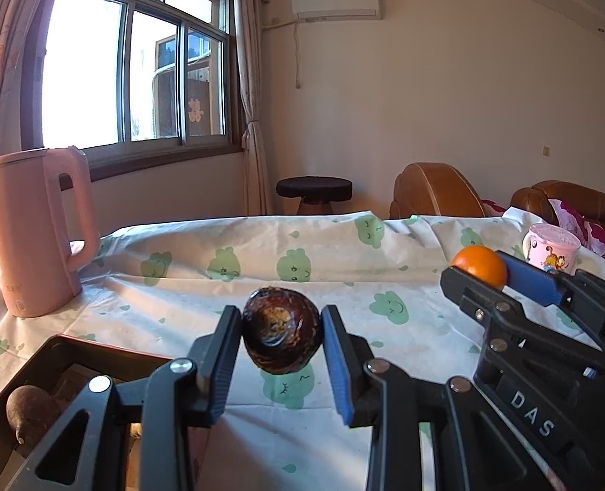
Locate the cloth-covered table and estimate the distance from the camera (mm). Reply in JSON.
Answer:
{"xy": [197, 290], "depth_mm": 315}

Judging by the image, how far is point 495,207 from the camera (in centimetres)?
139.0

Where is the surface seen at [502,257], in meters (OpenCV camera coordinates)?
(0.124, 0.007, 0.139)

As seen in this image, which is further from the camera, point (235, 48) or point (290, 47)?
point (290, 47)

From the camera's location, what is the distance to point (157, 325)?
0.257 metres

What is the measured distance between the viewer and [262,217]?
1.337 ft

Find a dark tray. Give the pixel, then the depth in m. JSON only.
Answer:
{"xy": [52, 350], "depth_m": 0.149}

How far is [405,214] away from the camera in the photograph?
1.731 meters

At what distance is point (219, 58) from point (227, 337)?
7.956 feet

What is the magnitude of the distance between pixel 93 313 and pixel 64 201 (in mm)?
923

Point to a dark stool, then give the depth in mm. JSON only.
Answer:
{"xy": [313, 191], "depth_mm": 2001}

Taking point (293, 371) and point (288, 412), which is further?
point (288, 412)

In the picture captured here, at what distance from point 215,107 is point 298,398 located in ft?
7.554

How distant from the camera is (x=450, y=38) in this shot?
171.4 cm

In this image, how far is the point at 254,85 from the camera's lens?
2014 mm

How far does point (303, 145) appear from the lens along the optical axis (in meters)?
2.428

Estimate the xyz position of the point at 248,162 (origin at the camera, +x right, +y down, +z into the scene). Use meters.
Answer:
(-0.446, -0.702, 2.233)

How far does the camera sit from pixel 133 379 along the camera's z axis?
17.3 centimetres

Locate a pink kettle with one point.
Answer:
[33, 232]

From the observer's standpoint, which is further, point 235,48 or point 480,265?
point 235,48

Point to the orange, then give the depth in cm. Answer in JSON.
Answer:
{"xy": [479, 262], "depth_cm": 12.8}

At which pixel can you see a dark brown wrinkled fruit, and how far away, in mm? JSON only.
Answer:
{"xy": [280, 329], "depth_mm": 112}

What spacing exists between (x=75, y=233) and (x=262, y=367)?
3.943 feet
